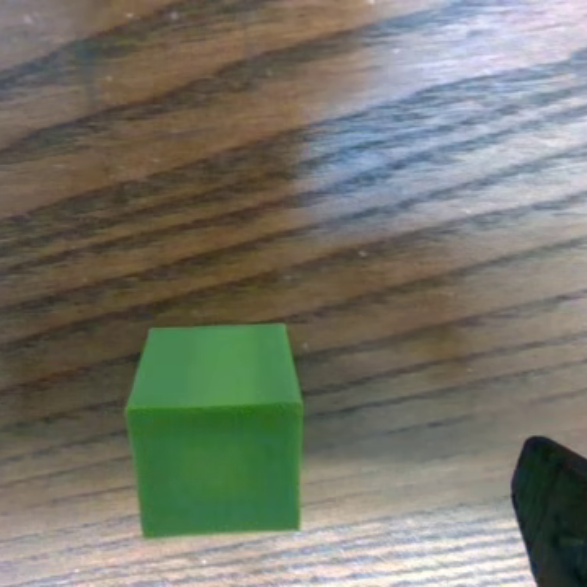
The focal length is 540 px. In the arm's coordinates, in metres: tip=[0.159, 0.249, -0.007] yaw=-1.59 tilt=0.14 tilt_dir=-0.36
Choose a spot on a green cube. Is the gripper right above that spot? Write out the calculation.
Green cube: pixel (216, 428)
Where the gripper would land: (257, 463)
Gap right in the image ≈ -0.007 m
Gap up in the image ≈ 0.017 m
Image right, in the arm's axes = (cos(yaw), sin(yaw)) = (cos(-1.59), sin(-1.59)) = (-0.019, -1.000)
Image up, in the arm's axes = (-sin(yaw), cos(yaw)) = (1.000, -0.019)
Move = gap right × image right + gap up × image up = -0.007 × (-0.019, -1.000) + 0.017 × (1.000, -0.019) = (0.017, 0.007) m
Goal = tip + move = (0.159, 0.249) + (0.017, 0.007) = (0.176, 0.256) m
Distance to move = √(0.017² + 0.007²) = 0.018 m
Lined up (within 0.02 m)? 0.018 < 0.02, so yes
